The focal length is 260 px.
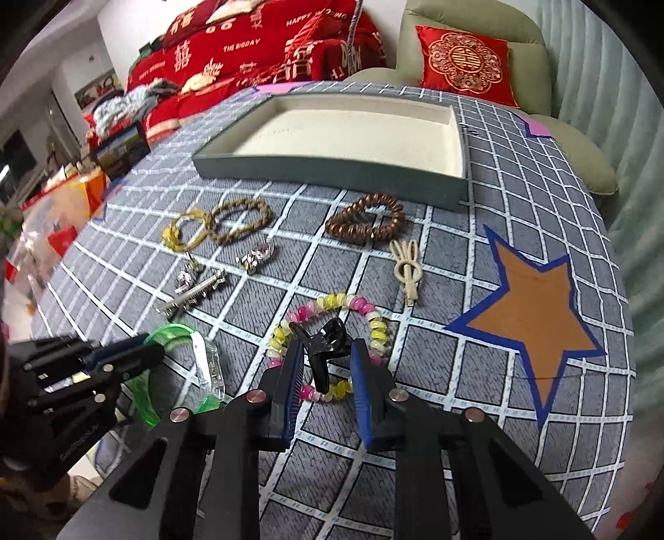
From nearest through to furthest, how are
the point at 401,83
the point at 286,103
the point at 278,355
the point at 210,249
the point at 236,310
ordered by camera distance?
the point at 278,355 < the point at 236,310 < the point at 210,249 < the point at 286,103 < the point at 401,83

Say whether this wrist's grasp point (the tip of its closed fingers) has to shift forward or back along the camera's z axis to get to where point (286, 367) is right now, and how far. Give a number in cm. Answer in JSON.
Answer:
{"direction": "back", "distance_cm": 3.9}

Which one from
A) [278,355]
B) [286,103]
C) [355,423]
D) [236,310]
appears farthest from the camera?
[286,103]

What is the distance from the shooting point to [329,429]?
0.123 metres

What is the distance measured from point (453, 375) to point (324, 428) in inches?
3.15

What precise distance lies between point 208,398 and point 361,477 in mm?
101

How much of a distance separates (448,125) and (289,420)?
0.388m

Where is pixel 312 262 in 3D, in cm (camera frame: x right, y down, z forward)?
(-0.9, -1.6, 18.3)

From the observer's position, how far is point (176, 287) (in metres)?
0.186

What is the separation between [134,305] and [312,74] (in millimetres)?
980

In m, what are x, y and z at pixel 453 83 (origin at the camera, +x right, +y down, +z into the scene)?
(0.482, -0.750, 0.643)

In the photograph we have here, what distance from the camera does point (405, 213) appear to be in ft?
0.648

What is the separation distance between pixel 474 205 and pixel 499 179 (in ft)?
0.243

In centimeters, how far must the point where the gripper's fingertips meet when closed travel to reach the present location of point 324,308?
3.8

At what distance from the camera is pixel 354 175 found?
0.202m

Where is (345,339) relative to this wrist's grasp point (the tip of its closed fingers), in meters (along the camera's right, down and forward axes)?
(0.009, -0.008, 0.000)

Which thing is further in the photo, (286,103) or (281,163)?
(286,103)

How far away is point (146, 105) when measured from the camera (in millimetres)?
1116

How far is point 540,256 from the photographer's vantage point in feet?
0.531

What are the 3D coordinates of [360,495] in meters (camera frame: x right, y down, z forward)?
(0.018, 0.112, 0.100)

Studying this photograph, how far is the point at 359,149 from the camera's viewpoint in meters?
0.254

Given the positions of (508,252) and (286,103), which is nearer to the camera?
(508,252)

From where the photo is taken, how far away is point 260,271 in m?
0.184

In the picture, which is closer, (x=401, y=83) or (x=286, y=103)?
(x=286, y=103)

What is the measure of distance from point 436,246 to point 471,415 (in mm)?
139

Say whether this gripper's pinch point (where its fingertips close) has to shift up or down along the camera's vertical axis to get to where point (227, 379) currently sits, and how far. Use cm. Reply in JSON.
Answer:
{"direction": "down", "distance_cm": 2.3}

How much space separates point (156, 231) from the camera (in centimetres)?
23.2
